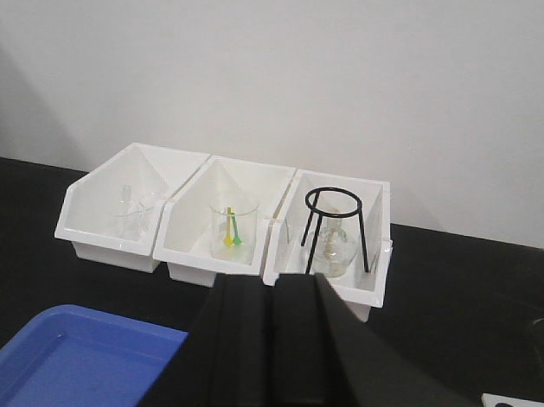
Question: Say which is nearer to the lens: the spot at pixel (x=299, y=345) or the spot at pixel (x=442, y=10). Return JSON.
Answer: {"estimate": "spot at pixel (x=299, y=345)"}

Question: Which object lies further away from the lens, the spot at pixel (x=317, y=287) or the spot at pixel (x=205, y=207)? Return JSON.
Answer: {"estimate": "spot at pixel (x=205, y=207)"}

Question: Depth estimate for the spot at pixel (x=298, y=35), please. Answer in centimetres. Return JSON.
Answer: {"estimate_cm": 68.8}

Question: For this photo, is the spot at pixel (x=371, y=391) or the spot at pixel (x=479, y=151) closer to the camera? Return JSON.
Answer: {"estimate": "spot at pixel (x=371, y=391)"}

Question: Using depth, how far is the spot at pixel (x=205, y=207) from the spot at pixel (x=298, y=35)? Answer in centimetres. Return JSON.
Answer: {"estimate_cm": 32.1}

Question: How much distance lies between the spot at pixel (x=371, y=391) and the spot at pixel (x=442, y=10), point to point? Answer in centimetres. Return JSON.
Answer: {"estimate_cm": 67.7}

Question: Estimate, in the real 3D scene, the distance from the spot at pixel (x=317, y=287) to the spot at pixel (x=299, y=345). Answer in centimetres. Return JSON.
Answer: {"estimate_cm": 2.1}

